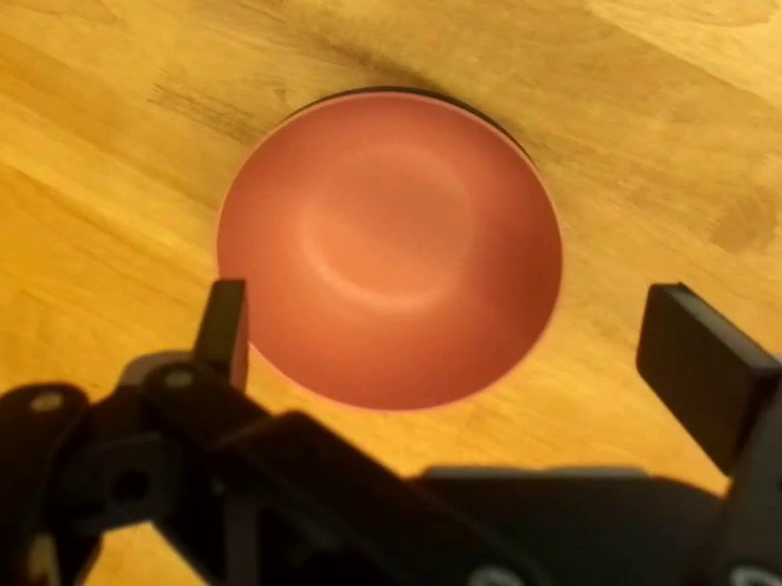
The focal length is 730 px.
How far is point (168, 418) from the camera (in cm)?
10.6
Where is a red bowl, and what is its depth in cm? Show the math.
Position in the image: (388, 236)
Opposite edges: (320, 100), (461, 400)
Span in pixels = √((461 − 320)² + (400 − 100)²) = 331 px
Physical span ≈ 17.7 cm
Distance from the camera = focal length × physical span ÷ span in pixels = 730 × 17.7 ÷ 331 = 39.0 cm
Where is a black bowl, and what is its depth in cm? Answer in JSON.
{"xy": [444, 97], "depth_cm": 41.4}
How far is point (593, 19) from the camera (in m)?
0.39
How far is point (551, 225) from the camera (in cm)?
37.5
